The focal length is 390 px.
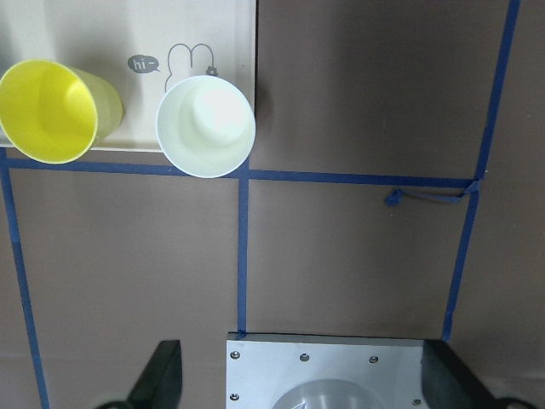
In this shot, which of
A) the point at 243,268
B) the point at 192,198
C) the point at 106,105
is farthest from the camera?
the point at 243,268

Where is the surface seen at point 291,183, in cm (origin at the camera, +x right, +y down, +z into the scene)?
(1.7, -2.3, 40.4)

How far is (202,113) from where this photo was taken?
0.379 m

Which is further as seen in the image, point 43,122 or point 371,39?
point 371,39

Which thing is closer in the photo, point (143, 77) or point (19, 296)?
point (143, 77)

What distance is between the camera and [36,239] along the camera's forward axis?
0.419 meters

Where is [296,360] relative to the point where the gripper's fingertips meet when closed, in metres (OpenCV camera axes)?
(0.013, 0.122, 0.301)

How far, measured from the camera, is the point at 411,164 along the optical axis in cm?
39.9

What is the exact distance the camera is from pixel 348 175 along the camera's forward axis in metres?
0.401

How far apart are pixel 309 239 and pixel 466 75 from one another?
220 millimetres

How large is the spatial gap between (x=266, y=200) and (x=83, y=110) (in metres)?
0.193

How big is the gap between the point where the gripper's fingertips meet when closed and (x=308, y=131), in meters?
0.263

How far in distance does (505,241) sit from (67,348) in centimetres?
51.1

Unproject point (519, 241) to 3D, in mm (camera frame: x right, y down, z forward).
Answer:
(265, 38, 428)

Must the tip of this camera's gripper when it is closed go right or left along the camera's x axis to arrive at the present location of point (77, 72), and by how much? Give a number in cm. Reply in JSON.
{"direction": "left", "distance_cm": 16.1}

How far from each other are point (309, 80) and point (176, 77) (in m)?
0.124

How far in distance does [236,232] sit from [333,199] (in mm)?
108

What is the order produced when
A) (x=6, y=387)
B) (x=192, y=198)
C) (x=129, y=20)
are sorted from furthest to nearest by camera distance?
(x=6, y=387)
(x=192, y=198)
(x=129, y=20)

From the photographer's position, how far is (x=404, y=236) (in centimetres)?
42.4

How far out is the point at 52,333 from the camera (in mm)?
456

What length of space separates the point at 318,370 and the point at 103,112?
0.360m

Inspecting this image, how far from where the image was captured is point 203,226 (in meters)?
0.417

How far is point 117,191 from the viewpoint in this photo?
0.403 meters

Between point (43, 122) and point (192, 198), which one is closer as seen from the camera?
point (43, 122)

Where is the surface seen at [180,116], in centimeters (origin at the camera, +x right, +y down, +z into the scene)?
(-8.4, -8.0, 35.3)

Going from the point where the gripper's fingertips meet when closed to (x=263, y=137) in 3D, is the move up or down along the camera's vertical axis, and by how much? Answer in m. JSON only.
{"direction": "up", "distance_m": 0.125}

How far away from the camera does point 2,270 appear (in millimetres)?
429
